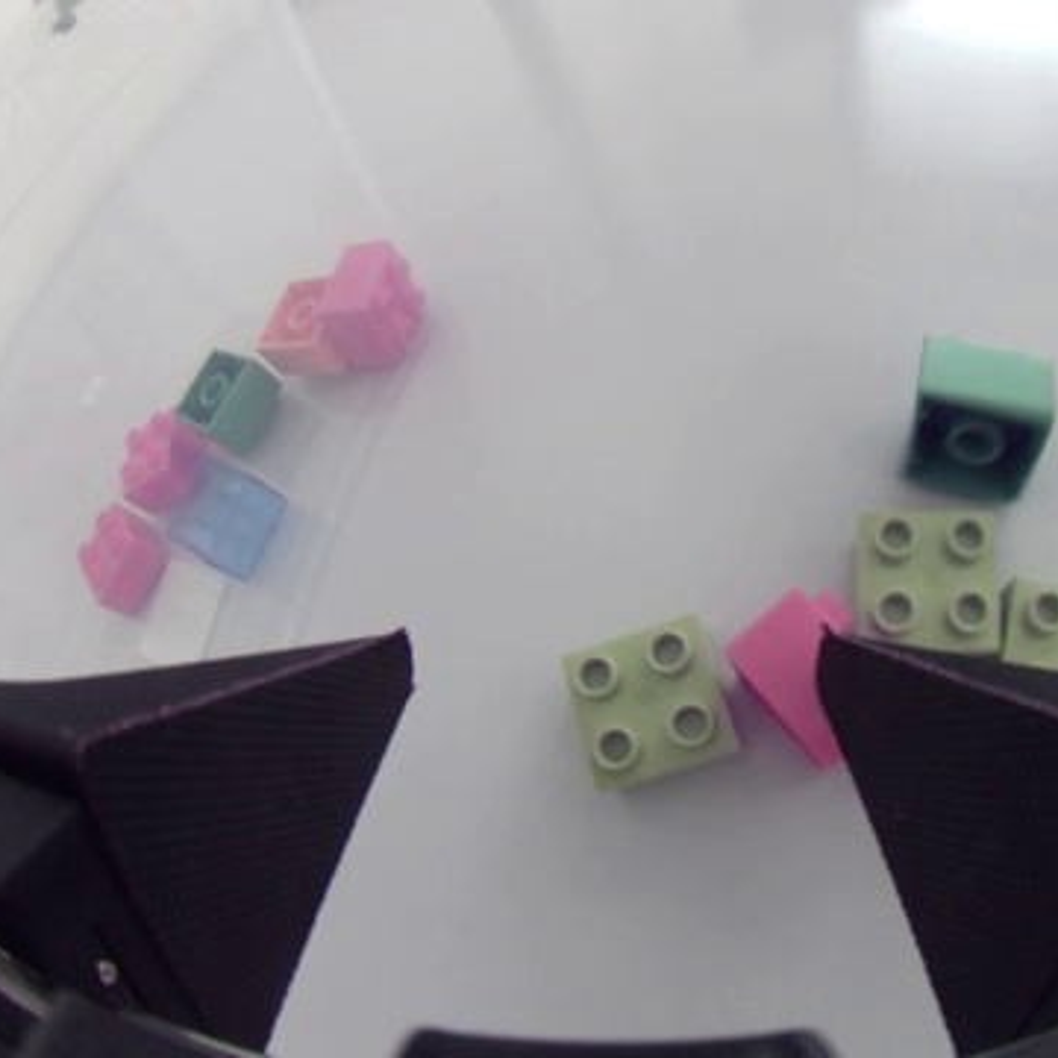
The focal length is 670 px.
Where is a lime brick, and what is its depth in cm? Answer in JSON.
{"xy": [653, 697], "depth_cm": 13.1}
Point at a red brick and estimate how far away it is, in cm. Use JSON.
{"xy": [789, 674], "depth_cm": 10.8}
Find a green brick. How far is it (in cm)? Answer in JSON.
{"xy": [983, 412], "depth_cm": 12.4}
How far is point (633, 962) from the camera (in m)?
0.123
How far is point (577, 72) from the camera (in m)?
0.285
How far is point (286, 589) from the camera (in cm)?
19.3
